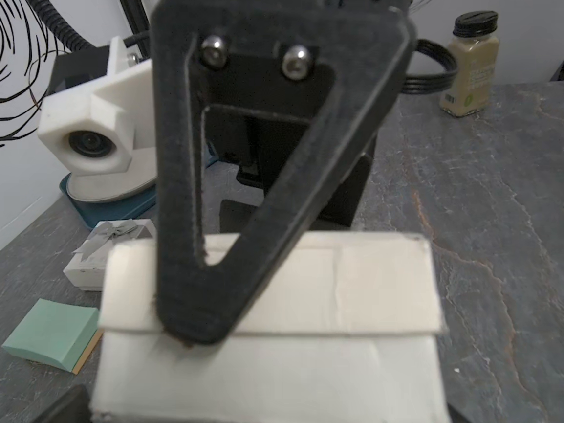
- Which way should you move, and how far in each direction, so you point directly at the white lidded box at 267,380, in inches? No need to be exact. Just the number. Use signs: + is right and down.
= 0, -1
